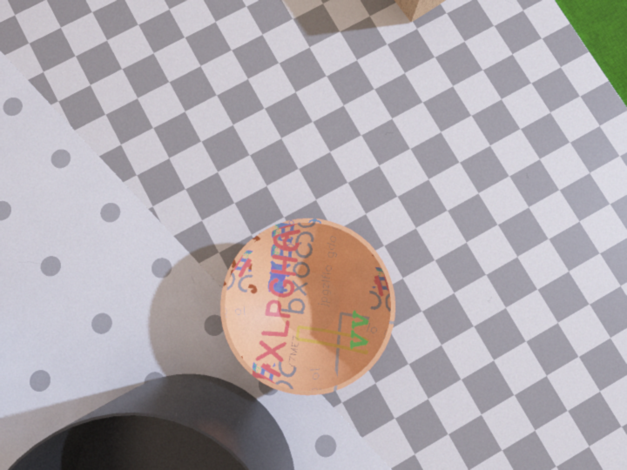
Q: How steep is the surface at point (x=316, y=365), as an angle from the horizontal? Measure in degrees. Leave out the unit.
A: 45
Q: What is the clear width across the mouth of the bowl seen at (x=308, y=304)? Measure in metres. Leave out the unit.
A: 0.095
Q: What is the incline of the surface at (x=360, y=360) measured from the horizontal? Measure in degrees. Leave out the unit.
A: 53
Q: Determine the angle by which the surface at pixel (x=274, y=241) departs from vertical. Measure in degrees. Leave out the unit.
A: 41
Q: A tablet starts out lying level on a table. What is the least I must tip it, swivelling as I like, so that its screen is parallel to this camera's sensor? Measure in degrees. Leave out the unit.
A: 7
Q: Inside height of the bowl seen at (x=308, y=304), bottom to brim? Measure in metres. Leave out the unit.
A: 0.029
